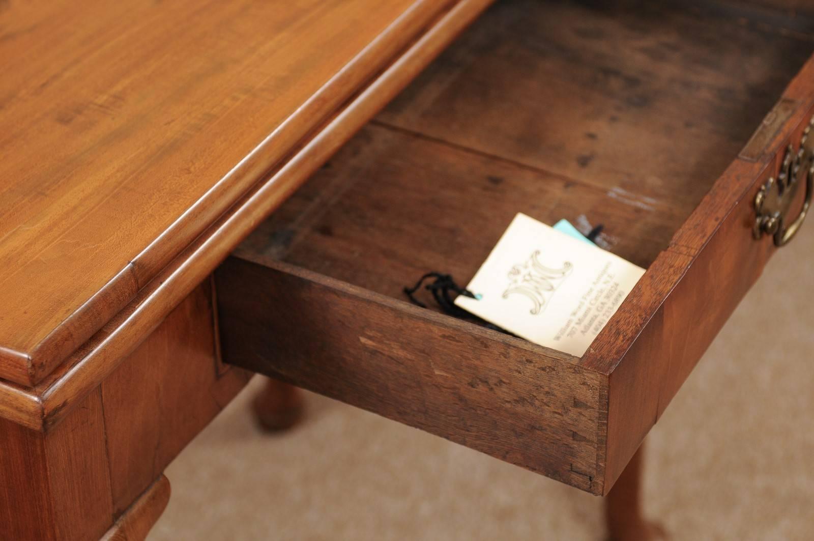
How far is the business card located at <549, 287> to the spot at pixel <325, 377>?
11.6 centimeters
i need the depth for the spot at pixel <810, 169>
85.7 centimeters
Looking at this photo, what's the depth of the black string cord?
80.4 centimeters
